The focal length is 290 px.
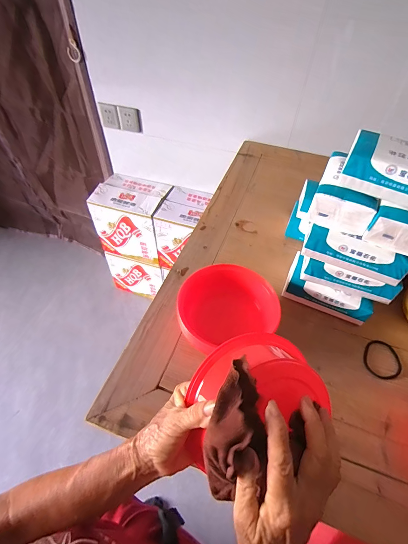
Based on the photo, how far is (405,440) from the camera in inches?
17.11

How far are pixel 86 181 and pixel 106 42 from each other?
2.034 ft

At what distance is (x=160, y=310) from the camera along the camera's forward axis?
22.15 inches

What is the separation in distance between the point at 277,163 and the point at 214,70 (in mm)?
438

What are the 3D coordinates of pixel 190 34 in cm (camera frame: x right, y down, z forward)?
(-4.8, -82.7, 100.5)

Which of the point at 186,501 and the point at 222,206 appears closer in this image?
the point at 222,206

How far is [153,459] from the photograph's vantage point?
29.2cm

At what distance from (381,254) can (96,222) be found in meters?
1.16

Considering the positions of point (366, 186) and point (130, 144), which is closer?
point (366, 186)

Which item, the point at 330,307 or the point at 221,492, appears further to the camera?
the point at 330,307

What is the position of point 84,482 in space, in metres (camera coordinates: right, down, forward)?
(-0.123, 0.216, 0.296)

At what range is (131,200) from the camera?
122.7cm

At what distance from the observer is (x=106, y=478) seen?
29.8 cm

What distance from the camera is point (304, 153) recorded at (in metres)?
0.96

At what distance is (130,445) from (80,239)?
1.82 m

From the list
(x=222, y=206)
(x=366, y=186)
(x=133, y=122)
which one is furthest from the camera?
(x=133, y=122)

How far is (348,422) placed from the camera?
1.487 feet

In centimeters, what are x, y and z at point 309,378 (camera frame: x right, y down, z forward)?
(11.4, 11.4, 30.9)

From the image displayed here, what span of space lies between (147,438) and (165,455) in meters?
0.03

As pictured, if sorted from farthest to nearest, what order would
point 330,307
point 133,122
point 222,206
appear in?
point 133,122 → point 222,206 → point 330,307

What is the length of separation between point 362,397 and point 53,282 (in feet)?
5.78

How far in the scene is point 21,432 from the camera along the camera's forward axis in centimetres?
118.6

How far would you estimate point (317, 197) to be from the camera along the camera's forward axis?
0.44 metres
